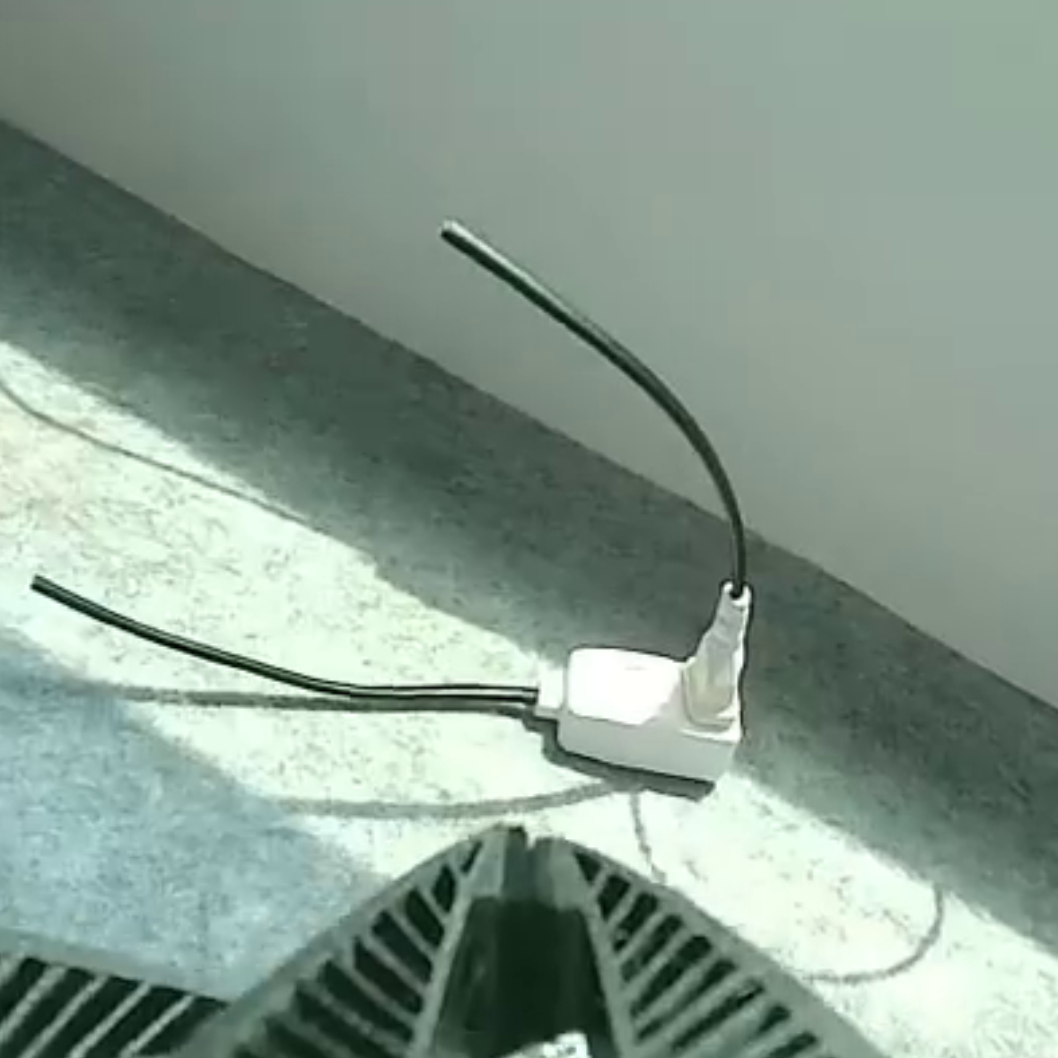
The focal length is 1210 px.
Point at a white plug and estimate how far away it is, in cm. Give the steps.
Location: (647, 712)
Edges: (552, 672), (738, 685)
Apparent size = sqrt((738 - 552)^2 + (685 - 672)^2) = 186 px
Physical size ≈ 5.4 cm
Distance from the camera = focal length * physical size / apparent size = 1210 * 5.4 / 186 = 35.1 cm
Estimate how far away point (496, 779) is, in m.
0.315
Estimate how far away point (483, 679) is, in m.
0.342
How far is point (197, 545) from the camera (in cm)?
34.5
